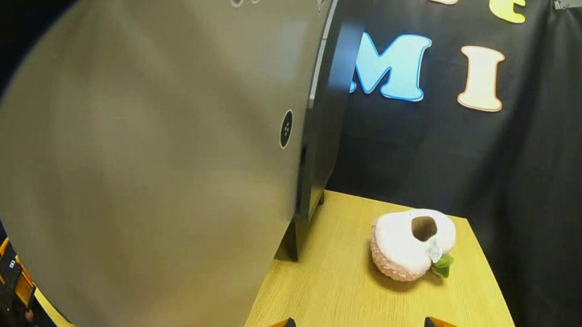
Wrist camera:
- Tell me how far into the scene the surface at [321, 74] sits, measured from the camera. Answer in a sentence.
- The surface at [321, 74] appears at a camera distance of 325 mm.
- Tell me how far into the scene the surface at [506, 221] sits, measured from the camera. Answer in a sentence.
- The surface at [506, 221] appears at a camera distance of 637 mm.
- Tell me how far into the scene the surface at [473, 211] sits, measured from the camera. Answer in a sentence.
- The surface at [473, 211] appears at a camera distance of 713 mm.
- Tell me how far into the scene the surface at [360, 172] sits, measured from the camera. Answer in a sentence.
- The surface at [360, 172] appears at a camera distance of 814 mm.
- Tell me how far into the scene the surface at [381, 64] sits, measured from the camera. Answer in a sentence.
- The surface at [381, 64] appears at a camera distance of 767 mm.
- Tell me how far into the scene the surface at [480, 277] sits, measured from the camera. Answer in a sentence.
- The surface at [480, 277] appears at a camera distance of 371 mm.
